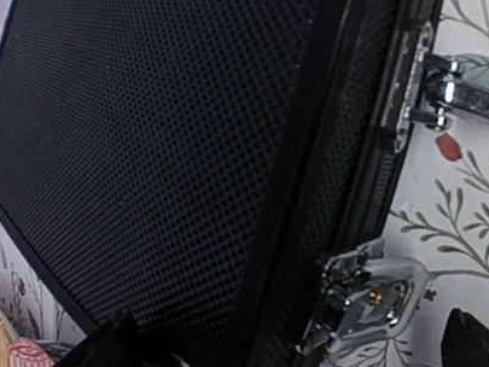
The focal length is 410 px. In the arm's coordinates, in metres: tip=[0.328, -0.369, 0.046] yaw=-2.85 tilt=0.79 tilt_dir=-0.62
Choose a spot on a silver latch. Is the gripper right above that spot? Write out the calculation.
Silver latch: pixel (373, 299)
Where the gripper would land: (292, 338)
Gap right in the image ≈ 0.018 m
Gap up in the image ≈ 0.010 m
Image right, in the arm's axes = (cos(yaw), sin(yaw)) = (cos(-2.85), sin(-2.85)) = (-0.958, -0.287)
Image up, in the arm's axes = (-sin(yaw), cos(yaw)) = (0.287, -0.958)
Move = gap right * image right + gap up * image up = 0.018 * (-0.958, -0.287) + 0.010 * (0.287, -0.958) = (-0.014, -0.015) m
Goal = tip + move = (0.328, -0.369) + (-0.014, -0.015) = (0.314, -0.384) m
Distance to move = sqrt((-0.014)^2 + (-0.015)^2) = 0.021 m
Lined up (within 0.02 m)? 0.021 >= 0.02, so no
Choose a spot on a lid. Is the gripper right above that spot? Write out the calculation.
Lid: pixel (174, 88)
Where the gripper would land: (292, 338)
Gap right in the image ≈ -0.020 m
Gap up in the image ≈ 0.061 m
Image right, in the arm's axes = (cos(yaw), sin(yaw)) = (cos(-2.85), sin(-2.85)) = (-0.958, -0.287)
Image up, in the arm's axes = (-sin(yaw), cos(yaw)) = (0.287, -0.958)
Move = gap right * image right + gap up * image up = -0.020 * (-0.958, -0.287) + 0.061 * (0.287, -0.958) = (0.037, -0.053) m
Goal = tip + move = (0.328, -0.369) + (0.037, -0.053) = (0.365, -0.422) m
Distance to move = sqrt(0.037^2 + (-0.053)^2) = 0.065 m
Lined up (within 0.02 m)? 0.065 >= 0.02, so no
